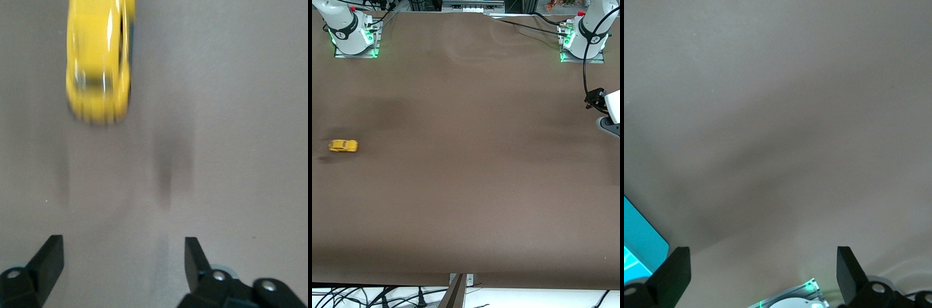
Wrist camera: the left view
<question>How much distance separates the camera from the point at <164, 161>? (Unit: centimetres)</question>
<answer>19.8</answer>
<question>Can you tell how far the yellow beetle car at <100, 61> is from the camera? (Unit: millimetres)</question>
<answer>150</answer>
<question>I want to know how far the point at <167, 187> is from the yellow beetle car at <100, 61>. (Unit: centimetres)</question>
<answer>10.6</answer>
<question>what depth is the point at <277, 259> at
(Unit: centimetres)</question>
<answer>20.5</answer>
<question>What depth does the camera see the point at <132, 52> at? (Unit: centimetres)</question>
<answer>19.3</answer>
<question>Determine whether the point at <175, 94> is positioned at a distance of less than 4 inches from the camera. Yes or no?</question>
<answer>No</answer>
